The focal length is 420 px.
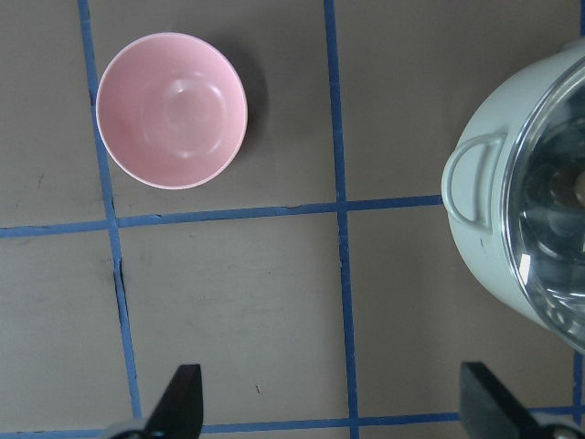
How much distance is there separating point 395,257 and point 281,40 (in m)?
0.24

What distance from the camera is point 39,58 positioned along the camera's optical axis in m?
0.42

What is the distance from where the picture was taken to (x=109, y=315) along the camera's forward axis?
0.46 meters

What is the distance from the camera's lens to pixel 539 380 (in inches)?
17.66

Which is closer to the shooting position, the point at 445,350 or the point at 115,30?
the point at 115,30

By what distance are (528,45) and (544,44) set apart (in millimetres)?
15

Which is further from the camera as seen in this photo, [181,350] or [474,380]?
[181,350]

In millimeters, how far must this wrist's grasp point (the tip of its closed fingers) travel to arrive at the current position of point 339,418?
346

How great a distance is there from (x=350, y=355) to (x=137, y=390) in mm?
239

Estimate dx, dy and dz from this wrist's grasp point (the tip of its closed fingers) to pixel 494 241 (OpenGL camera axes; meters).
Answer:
(0.134, 0.041, -0.151)

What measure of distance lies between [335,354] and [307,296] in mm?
70

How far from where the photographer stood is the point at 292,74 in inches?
16.39

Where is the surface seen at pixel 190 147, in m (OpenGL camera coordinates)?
(-0.106, 0.071, -0.422)

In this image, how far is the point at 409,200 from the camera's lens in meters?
0.43

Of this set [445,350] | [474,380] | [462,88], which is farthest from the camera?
[445,350]

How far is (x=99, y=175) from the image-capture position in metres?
0.44

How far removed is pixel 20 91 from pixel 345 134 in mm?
334

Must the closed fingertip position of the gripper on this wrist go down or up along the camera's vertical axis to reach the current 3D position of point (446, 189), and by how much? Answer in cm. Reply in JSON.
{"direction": "up", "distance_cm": 7.9}

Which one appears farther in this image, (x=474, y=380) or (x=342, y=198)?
(x=342, y=198)

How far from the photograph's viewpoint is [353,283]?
443 millimetres

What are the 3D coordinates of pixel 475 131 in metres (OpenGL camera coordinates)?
(0.152, 0.074, -0.358)

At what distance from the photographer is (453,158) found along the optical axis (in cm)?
30.5

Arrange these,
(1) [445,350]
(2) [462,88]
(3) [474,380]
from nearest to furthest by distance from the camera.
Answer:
(3) [474,380], (2) [462,88], (1) [445,350]

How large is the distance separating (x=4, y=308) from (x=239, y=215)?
283 mm

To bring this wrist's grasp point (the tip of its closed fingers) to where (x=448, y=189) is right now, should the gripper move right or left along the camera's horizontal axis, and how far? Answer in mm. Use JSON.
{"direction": "right", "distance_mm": 98}

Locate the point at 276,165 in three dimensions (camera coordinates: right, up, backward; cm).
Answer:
(-2.0, 5.4, -42.9)

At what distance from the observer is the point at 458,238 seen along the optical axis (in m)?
0.39
